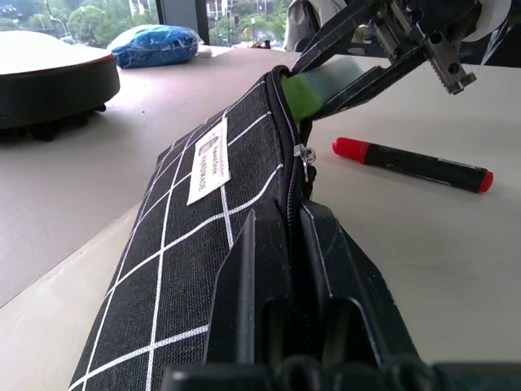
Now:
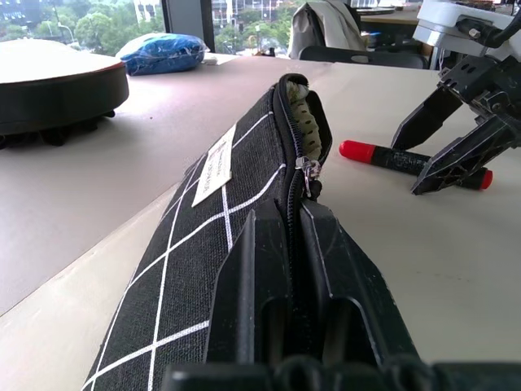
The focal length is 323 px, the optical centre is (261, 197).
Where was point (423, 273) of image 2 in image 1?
[422, 270]
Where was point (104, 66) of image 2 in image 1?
[93, 58]
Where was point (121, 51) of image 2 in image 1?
[113, 43]
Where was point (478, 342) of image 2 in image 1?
[478, 341]
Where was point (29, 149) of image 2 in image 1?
[17, 145]
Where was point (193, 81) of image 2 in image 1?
[186, 74]
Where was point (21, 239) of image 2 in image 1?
[7, 239]
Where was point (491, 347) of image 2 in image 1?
[492, 346]
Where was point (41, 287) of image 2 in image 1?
[27, 289]
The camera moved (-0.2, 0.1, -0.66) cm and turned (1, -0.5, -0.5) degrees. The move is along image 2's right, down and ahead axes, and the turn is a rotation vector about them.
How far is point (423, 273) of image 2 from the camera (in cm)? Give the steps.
Match in image 1: (422, 270)
Lens distortion: small
Corrected for the turn = (422, 270) rotated by (-1, 0.5, 0.5) degrees = (426, 278)
Parallax in y = 278 - 273 = 5 px, too small to triangulate
Depth by eye ≈ 18.6 cm
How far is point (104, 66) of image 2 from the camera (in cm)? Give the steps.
Match in image 1: (93, 58)
Lens distortion: small
Corrected for the turn = (93, 58) rotated by (-1, 0.5, 0.5) degrees = (99, 64)
Parallax in x = 99 - 104 = -5 px, too small to triangulate
Depth by eye ≈ 35.2 cm
